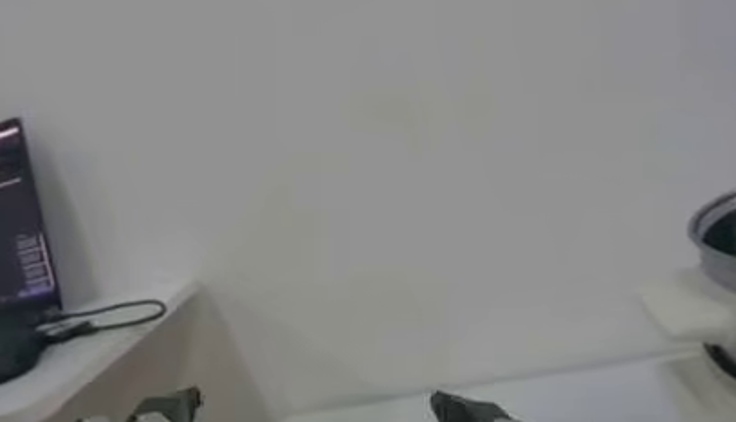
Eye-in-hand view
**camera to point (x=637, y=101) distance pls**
656mm

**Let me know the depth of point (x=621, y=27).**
647mm

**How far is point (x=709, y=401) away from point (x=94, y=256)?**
683mm

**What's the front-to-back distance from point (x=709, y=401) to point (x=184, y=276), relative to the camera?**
375mm

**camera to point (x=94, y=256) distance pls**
748mm

